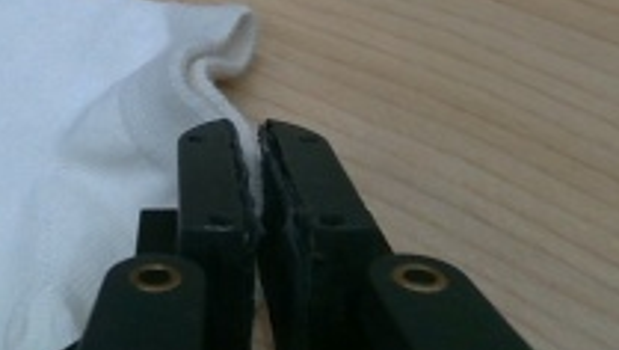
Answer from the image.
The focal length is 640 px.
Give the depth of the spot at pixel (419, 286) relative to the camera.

About 74 millimeters.

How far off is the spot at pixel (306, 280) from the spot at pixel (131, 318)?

About 22 millimeters.

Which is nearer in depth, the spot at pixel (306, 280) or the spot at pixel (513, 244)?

The spot at pixel (306, 280).

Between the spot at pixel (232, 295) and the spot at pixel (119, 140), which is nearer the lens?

The spot at pixel (232, 295).

